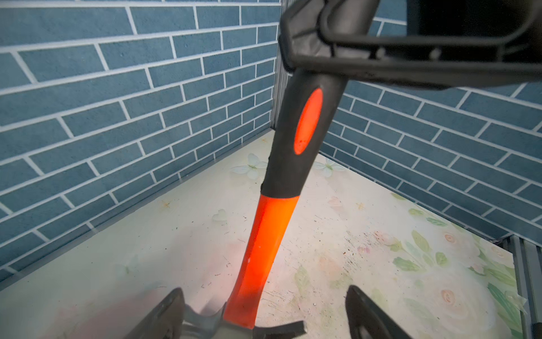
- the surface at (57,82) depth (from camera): 273 millimeters
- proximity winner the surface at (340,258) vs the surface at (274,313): the surface at (274,313)
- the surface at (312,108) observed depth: 97 millimeters
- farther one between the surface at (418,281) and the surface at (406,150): the surface at (406,150)
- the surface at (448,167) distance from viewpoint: 479 millimeters
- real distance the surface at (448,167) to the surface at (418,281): 290 millimeters
